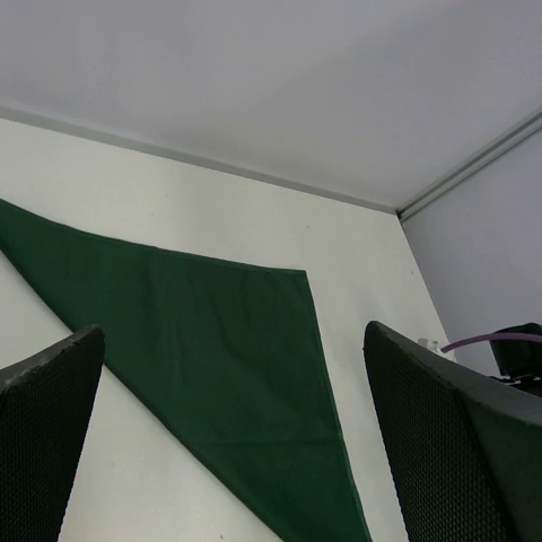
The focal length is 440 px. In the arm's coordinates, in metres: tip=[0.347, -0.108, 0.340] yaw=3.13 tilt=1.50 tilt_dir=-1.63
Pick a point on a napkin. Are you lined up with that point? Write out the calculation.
Napkin: pixel (206, 339)
Spot straight below the gripper: (36, 479)
Offset right in the picture ≈ 0.159 m
Offset up in the picture ≈ 0.173 m
Picture right, in the arm's axes = (cos(yaw), sin(yaw)) = (cos(3.13), sin(3.13)) = (-1.000, 0.012)
Picture up, in the arm's axes = (-sin(yaw), cos(yaw)) = (-0.012, -1.000)
Move = offset right × picture right + offset up × picture up = 0.159 × (-1.000, 0.012) + 0.173 × (-0.012, -1.000) = (-0.161, -0.171) m
New position = tip + move = (0.347, -0.108) + (-0.161, -0.171) = (0.186, -0.279) m
Distance to move = √((-0.161)² + (-0.171)²) = 0.235 m
Lined up (within 0.02 m)? 0.235 ≥ 0.02, so no
